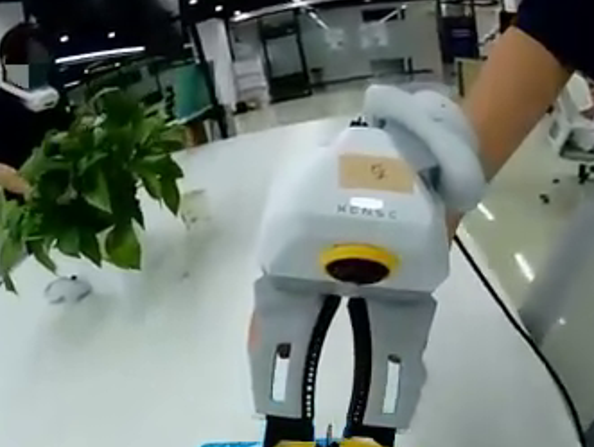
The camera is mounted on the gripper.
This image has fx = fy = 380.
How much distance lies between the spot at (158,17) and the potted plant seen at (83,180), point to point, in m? 1.484
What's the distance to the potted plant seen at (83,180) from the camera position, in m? 0.484
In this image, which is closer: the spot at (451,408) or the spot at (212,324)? spot at (451,408)
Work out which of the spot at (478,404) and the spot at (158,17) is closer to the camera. spot at (478,404)
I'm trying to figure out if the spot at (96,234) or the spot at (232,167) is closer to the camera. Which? spot at (96,234)
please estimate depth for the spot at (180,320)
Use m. 0.526
